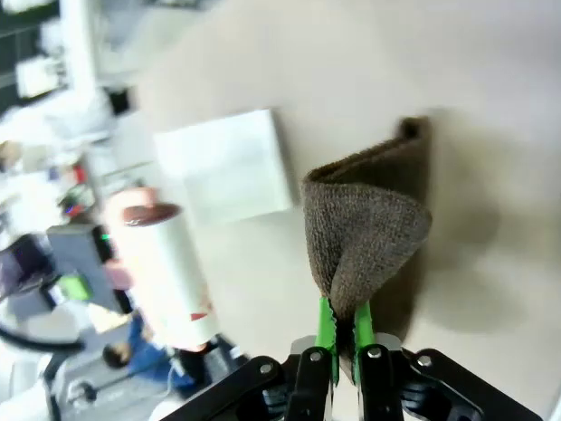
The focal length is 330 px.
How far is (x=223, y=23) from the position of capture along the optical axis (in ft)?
1.044

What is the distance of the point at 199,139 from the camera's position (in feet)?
1.009

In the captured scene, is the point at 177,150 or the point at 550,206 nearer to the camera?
the point at 550,206

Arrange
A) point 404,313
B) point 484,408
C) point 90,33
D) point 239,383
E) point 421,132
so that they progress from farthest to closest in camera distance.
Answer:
point 90,33 > point 404,313 > point 421,132 > point 239,383 > point 484,408

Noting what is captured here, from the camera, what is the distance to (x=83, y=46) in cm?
111.2

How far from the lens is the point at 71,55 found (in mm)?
1127

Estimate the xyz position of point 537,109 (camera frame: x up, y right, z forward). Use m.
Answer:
(0.058, 0.143, 0.139)

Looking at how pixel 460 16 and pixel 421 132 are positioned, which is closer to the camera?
pixel 460 16

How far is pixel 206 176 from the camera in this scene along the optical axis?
0.313m

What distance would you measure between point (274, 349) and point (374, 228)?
430 mm

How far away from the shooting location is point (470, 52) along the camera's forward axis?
0.518 ft

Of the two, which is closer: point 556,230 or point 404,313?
point 556,230

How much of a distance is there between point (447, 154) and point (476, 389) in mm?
159

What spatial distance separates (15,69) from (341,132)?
16.423ft

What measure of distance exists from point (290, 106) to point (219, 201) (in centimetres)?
11.4

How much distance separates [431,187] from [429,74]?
0.250ft

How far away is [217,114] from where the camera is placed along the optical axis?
1.280 feet

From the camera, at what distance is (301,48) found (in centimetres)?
25.5

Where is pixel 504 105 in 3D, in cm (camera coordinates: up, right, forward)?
(6.2, 13.0, 15.4)

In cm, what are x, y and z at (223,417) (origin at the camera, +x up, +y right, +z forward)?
(-5.7, -1.6, 7.8)

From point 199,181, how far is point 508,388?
13.27 inches

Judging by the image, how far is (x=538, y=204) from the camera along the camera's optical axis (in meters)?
0.154

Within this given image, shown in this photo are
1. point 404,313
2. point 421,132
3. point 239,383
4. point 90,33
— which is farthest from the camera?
point 90,33
